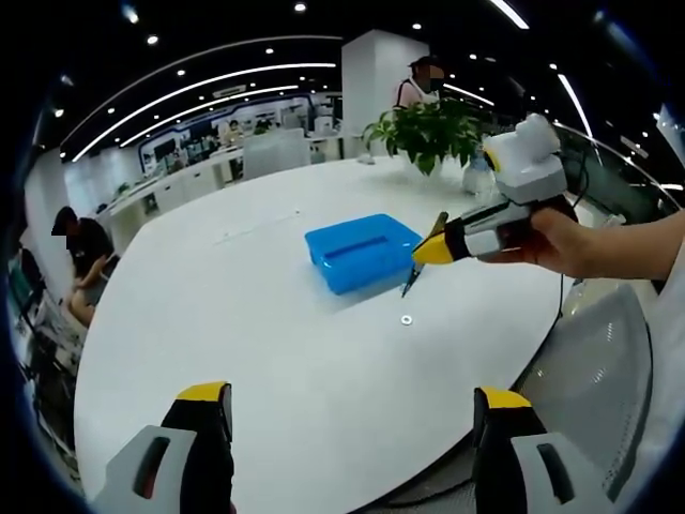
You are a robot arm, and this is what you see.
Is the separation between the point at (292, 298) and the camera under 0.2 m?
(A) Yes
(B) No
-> (B) No
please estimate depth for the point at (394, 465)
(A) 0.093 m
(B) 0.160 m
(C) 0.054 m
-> (B) 0.160 m
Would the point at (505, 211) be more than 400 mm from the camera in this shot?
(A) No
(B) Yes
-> (A) No
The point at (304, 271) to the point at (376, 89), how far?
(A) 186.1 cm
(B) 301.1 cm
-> (B) 301.1 cm
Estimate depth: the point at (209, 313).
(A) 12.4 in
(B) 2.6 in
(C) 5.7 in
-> (A) 12.4 in
